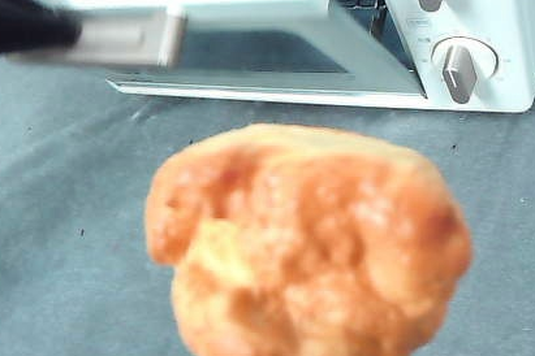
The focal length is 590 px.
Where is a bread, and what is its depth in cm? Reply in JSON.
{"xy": [306, 272], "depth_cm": 8.0}
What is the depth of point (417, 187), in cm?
8.4
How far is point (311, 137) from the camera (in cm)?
9.9
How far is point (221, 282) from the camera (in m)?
0.082
